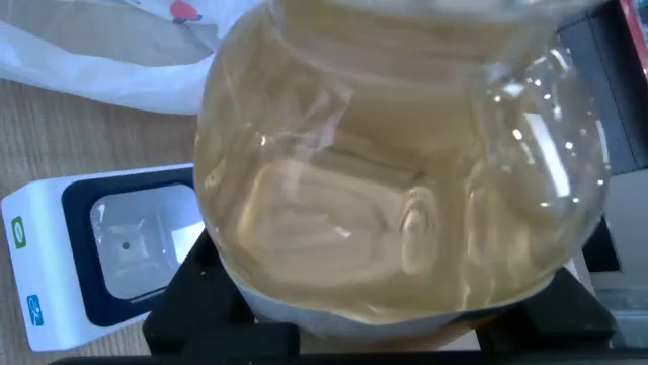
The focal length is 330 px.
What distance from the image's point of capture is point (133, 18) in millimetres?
302

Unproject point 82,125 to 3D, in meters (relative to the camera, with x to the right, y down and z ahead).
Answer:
(-0.194, -0.044, 0.256)

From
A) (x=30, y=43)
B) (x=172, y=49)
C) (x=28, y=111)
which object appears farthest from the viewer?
(x=172, y=49)

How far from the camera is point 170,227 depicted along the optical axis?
0.231 metres

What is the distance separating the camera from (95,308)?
0.630 feet

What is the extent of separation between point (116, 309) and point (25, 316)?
0.192ft

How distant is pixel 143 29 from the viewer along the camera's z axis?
12.07 inches

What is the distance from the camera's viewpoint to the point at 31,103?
0.768 feet

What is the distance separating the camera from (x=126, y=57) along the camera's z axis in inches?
11.33

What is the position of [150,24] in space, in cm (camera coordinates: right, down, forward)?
(-17.0, -15.1, 31.3)

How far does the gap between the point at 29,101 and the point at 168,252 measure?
0.150m

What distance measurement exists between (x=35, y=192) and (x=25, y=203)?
0.013 m

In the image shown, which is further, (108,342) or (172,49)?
(172,49)

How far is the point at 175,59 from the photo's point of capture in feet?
1.054

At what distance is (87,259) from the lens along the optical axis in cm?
19.3

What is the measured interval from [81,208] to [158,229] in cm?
4.7

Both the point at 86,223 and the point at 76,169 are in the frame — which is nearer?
the point at 86,223

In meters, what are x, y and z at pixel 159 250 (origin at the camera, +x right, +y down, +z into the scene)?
(-0.115, 0.048, 0.223)

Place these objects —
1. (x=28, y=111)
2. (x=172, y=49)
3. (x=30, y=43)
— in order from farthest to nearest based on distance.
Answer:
(x=172, y=49)
(x=28, y=111)
(x=30, y=43)

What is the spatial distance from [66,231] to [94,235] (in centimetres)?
1.4

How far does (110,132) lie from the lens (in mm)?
271

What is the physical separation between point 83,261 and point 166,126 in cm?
15.3

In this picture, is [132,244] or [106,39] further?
[106,39]
